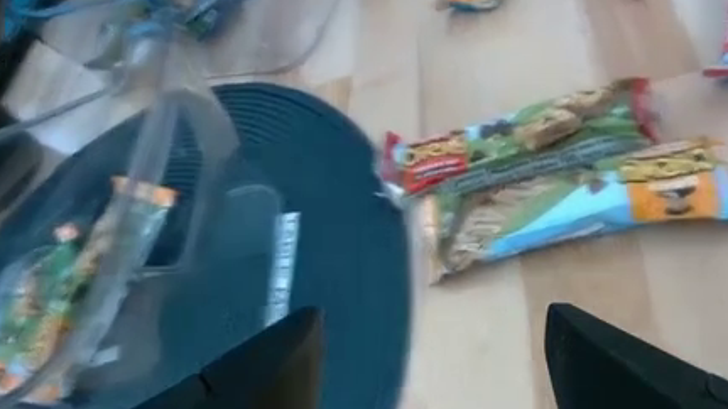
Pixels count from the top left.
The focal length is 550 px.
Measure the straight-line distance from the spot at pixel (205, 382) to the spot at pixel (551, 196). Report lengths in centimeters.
Close to 17.5 centimetres.
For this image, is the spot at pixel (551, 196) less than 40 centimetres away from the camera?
Yes.
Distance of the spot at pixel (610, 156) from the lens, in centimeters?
Roughly 22.1 centimetres.
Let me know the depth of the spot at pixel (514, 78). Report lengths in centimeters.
Maybe 28.7 centimetres.
